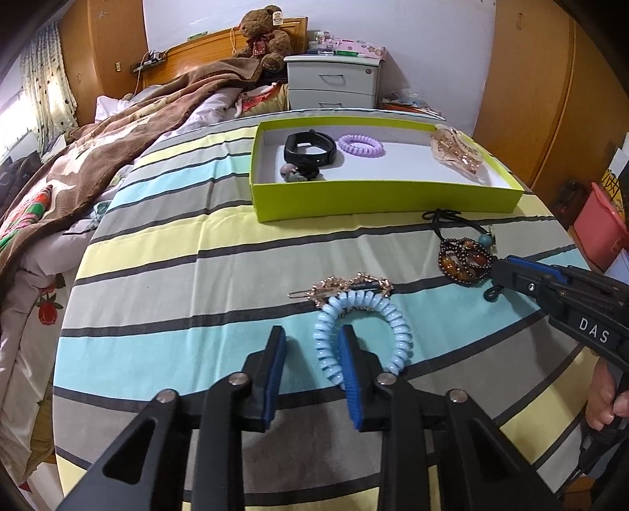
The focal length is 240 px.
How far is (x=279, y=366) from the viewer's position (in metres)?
0.098

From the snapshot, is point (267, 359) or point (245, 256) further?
point (245, 256)

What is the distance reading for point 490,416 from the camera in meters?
0.090

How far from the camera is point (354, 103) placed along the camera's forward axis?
840 millimetres

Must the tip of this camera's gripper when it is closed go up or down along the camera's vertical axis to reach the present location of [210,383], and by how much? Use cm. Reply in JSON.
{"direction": "down", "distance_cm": 2.4}

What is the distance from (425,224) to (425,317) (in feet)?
0.281

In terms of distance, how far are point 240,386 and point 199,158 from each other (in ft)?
0.923

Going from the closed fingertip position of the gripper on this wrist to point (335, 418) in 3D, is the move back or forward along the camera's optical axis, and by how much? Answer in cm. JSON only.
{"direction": "back", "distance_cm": 3.1}

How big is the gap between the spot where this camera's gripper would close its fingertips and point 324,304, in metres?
0.018

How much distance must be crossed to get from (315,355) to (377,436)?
0.053 m

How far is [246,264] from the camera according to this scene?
156mm

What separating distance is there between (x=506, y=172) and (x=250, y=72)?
113.3 cm

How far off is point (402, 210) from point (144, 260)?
0.702 ft

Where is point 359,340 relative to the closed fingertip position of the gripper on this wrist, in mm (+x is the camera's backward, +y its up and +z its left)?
(6, -3, -27)

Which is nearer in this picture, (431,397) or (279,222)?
(431,397)

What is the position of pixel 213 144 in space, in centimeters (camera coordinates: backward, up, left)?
(-28.0, 17.2, 13.4)

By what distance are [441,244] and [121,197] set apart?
1.134 ft

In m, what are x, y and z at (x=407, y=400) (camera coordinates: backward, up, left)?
(-0.065, -0.042, -0.031)

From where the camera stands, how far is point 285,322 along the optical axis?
0.132 meters

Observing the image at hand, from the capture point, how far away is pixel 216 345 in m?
0.122

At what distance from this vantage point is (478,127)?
94.5cm

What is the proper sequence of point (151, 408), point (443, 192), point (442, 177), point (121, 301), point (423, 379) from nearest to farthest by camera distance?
point (151, 408) → point (423, 379) → point (121, 301) → point (443, 192) → point (442, 177)

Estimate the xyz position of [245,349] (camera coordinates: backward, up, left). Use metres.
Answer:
(-0.122, -0.042, 0.035)

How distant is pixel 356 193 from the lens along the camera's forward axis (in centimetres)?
16.6

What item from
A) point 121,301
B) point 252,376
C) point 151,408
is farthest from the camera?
point 121,301

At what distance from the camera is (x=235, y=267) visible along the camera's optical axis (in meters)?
0.155

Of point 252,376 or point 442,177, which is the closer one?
point 252,376
